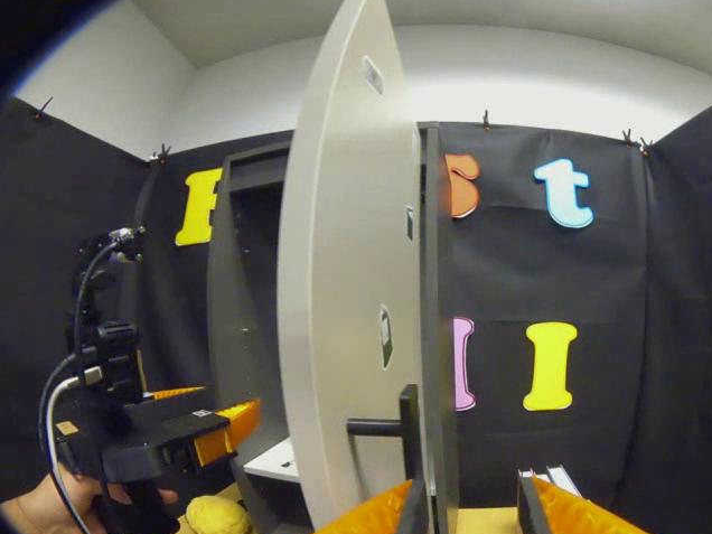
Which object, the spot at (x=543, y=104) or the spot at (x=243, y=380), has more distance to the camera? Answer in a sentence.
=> From the camera's viewpoint, the farther of the spot at (x=543, y=104) and the spot at (x=243, y=380) is the spot at (x=543, y=104).
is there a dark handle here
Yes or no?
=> Yes.
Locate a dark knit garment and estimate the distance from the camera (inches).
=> I don't see any dark knit garment in this image.
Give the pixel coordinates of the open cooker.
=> I don't see the open cooker anywhere in the frame.
